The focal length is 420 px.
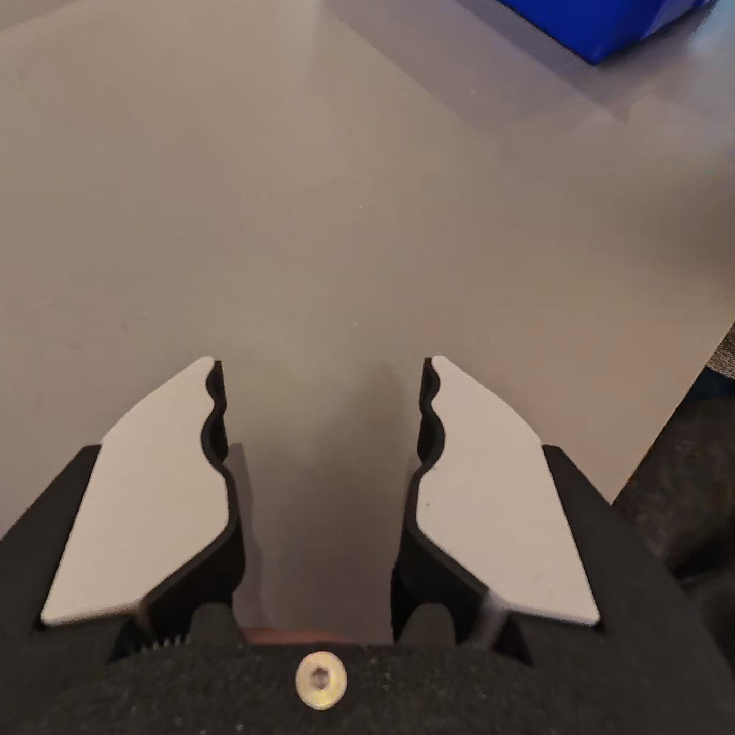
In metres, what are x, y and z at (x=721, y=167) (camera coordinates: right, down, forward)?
(0.210, -0.119, 0.282)

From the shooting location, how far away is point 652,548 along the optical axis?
23.4cm

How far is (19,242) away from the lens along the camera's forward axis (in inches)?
7.39

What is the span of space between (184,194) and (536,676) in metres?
0.24

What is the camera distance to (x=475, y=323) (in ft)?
0.69

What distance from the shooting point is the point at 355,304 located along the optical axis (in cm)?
20.3

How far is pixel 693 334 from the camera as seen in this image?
0.23 m

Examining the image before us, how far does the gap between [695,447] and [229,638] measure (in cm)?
30.0

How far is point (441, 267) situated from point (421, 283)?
15 millimetres

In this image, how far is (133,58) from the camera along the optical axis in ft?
0.82

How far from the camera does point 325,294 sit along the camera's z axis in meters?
0.20

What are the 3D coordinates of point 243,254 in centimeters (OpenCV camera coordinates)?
(-6.3, -5.5, 20.5)

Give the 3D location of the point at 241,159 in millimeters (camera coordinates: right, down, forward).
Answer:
(-71, -113, 230)

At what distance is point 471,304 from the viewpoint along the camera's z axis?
0.21 m

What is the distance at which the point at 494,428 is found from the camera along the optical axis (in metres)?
0.10
